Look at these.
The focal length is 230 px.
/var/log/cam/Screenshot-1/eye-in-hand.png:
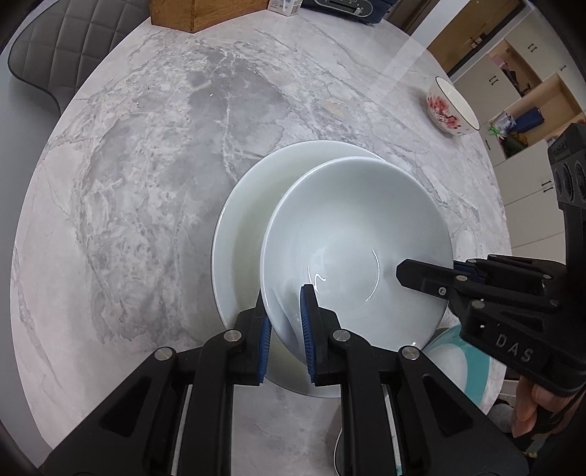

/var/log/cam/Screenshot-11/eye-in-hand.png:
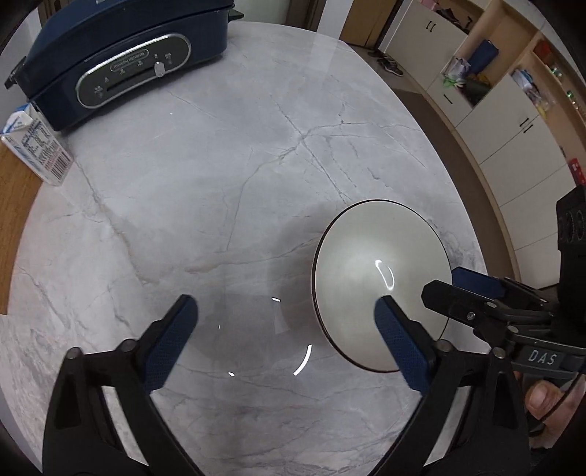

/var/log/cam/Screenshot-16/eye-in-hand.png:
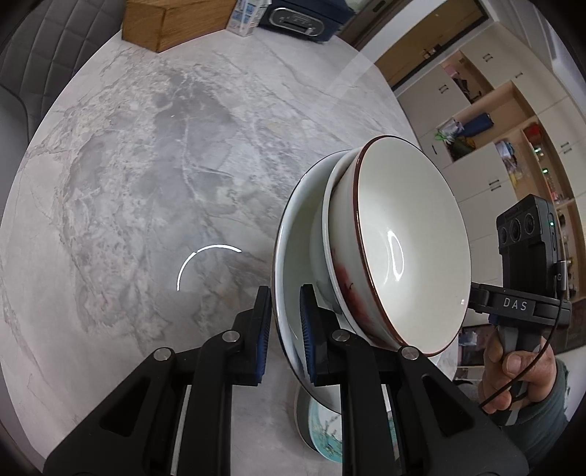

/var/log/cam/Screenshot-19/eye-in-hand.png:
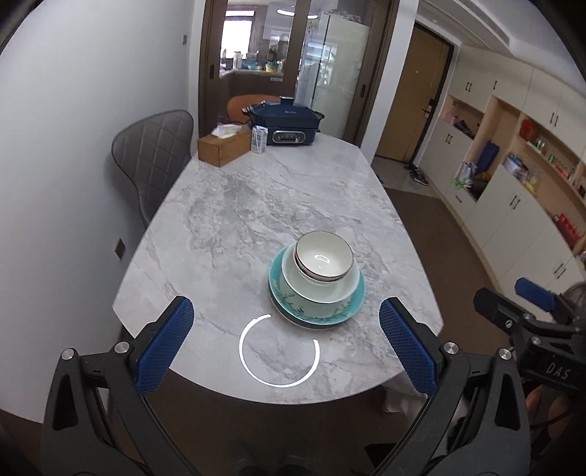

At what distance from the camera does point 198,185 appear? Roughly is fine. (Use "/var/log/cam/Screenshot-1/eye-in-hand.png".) 17cm.
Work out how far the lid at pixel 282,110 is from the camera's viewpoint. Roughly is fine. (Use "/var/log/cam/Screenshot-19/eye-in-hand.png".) 90cm.
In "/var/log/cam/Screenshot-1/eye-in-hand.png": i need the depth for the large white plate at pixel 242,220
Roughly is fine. 11cm.
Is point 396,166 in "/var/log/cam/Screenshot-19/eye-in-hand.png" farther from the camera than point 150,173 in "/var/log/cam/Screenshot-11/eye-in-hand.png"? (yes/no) Yes.
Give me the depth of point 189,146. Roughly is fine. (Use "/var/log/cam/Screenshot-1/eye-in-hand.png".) 18cm.
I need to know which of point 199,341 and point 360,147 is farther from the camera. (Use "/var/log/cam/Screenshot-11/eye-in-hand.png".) Point 360,147.
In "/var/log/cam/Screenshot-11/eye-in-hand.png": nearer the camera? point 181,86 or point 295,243 Point 295,243.
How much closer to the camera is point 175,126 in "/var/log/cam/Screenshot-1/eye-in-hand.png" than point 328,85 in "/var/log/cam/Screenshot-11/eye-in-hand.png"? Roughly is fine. 11cm.
